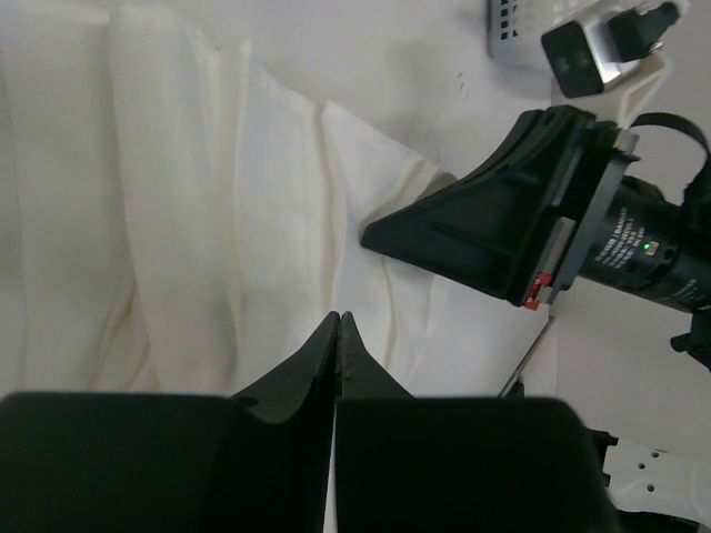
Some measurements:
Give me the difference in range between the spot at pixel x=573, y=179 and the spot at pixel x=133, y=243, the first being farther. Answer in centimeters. The gap is 3.5 centimeters.
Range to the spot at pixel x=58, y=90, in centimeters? Looks like 16.2 centimeters.
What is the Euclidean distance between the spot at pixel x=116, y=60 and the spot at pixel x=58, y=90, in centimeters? 2.4 centimeters or so.
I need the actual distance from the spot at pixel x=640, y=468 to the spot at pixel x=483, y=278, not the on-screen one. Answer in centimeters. Straight line: 38.4 centimeters.
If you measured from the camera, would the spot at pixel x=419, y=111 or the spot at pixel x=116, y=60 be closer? The spot at pixel x=116, y=60 is nearer.
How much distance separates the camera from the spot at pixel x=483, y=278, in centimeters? It's roughly 23.6 centimeters from the lens.
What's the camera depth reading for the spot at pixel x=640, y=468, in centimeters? It's about 46.0 centimeters away.
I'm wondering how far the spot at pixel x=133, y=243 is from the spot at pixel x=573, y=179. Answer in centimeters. It's about 20.6 centimeters.
